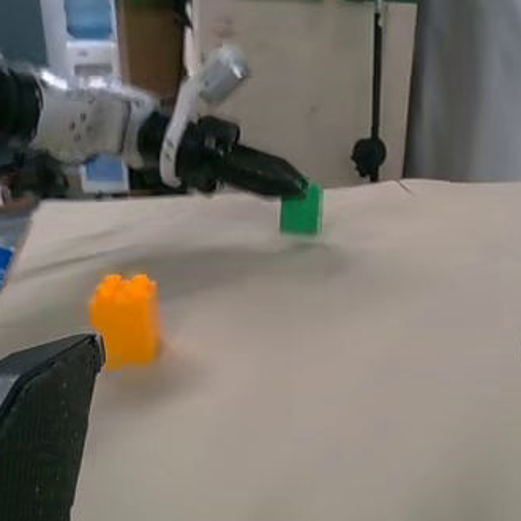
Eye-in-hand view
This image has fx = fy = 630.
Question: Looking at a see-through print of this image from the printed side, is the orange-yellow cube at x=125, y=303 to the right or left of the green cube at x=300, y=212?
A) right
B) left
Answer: B

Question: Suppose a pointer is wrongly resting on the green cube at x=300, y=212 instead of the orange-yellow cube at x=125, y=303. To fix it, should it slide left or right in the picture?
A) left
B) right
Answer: A

